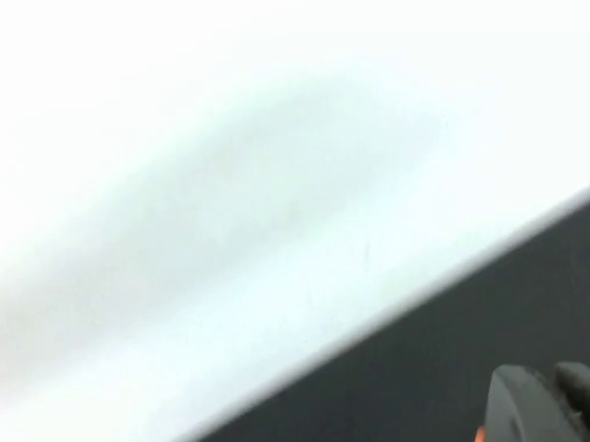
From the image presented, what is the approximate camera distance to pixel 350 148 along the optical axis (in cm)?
38.7

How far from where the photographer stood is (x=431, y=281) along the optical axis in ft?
1.876

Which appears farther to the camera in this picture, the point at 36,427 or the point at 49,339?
the point at 36,427

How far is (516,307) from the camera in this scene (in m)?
0.562

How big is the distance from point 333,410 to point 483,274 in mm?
164

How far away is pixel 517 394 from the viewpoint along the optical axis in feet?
0.337

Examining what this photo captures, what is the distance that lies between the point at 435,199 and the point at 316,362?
0.563 ft

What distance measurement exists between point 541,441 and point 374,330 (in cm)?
48.4

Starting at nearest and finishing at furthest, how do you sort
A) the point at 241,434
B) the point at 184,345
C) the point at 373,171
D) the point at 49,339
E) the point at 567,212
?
the point at 49,339 < the point at 373,171 < the point at 184,345 < the point at 241,434 < the point at 567,212

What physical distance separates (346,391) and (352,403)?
0.036 ft

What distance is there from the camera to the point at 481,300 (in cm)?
56.9

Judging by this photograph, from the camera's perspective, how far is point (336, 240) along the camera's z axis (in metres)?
0.446

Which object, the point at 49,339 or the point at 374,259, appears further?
the point at 374,259

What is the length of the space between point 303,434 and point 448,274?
17.2 centimetres

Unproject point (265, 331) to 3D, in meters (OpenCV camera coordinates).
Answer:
(-0.020, 0.076, 0.489)

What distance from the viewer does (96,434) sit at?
1.557ft

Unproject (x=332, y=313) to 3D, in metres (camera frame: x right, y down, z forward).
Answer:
(0.028, 0.068, 0.522)

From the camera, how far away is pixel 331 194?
0.405m

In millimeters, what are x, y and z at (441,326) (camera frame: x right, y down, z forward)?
(115, 83, 563)

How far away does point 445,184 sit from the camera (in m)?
0.463

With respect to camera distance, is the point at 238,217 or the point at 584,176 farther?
the point at 584,176

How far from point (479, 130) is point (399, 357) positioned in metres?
0.200

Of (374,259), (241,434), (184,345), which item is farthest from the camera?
(241,434)
